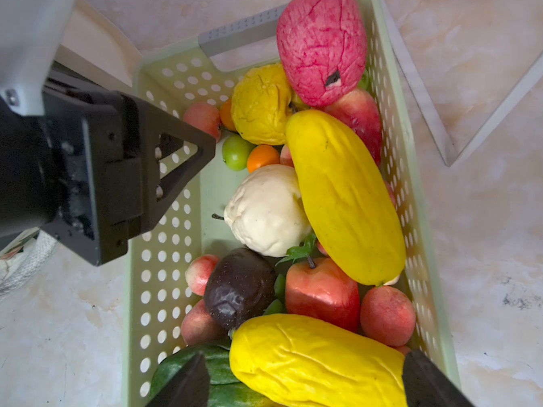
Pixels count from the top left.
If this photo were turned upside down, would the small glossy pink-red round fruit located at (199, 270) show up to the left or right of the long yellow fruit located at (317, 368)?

right

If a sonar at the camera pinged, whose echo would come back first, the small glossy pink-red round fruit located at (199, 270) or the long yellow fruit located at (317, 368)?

the long yellow fruit

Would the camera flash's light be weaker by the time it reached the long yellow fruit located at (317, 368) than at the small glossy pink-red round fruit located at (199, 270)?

no

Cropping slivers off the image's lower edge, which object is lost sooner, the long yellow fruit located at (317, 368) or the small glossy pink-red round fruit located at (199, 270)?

the long yellow fruit

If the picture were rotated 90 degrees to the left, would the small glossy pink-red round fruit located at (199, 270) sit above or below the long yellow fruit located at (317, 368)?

below

